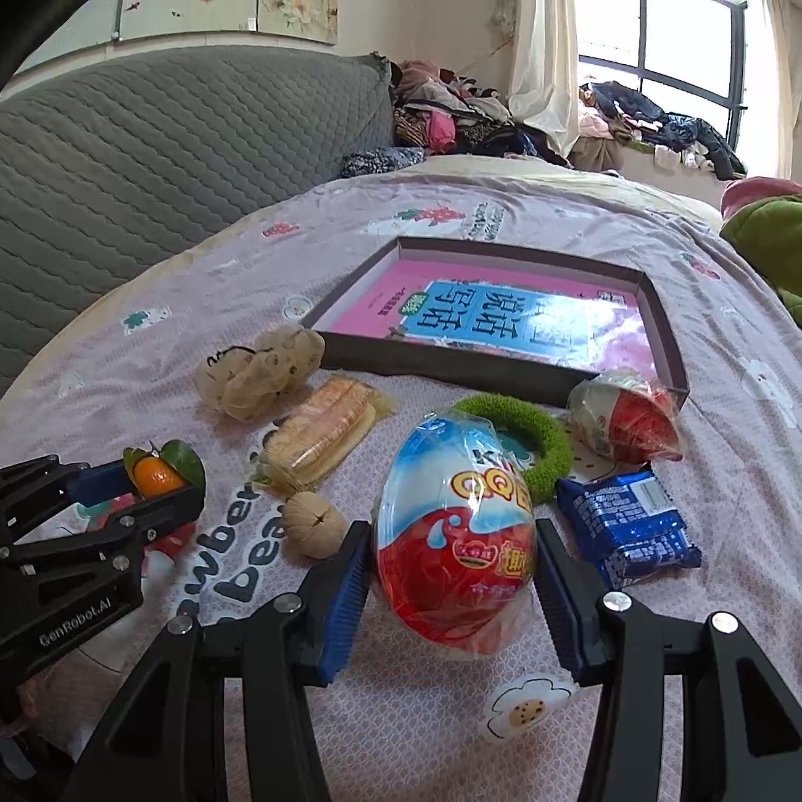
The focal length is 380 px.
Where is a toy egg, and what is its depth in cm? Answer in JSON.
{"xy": [455, 527], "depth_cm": 9.1}
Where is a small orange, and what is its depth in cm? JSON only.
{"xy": [153, 477], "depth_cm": 13.5}
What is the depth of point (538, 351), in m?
0.299
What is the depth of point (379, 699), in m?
0.122
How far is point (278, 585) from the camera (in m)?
0.152
